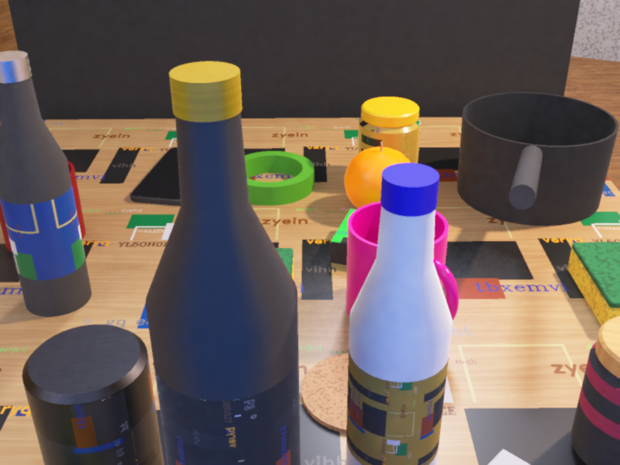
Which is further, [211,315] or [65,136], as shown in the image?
[65,136]

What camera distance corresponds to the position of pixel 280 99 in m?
1.108

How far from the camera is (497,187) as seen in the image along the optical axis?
0.806 meters

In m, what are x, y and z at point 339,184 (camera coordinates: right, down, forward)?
(0.036, -0.058, 0.900)

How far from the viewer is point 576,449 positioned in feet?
1.692

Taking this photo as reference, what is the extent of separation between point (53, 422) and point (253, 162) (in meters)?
0.532

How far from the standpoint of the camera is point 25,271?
2.124 ft

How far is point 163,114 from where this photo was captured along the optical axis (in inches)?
44.07

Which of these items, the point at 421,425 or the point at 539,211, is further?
the point at 539,211

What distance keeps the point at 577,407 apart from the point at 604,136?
435mm

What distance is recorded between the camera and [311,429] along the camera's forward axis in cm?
54.5

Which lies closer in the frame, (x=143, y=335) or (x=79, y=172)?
(x=143, y=335)

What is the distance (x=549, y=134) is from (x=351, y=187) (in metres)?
0.286

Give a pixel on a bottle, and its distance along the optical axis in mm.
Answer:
(399, 332), 406 mm

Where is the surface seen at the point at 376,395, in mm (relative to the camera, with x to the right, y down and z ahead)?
(39, 95, 429)

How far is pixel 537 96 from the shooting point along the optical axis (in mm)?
903

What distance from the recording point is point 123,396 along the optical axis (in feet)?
1.413

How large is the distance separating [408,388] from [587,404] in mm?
151
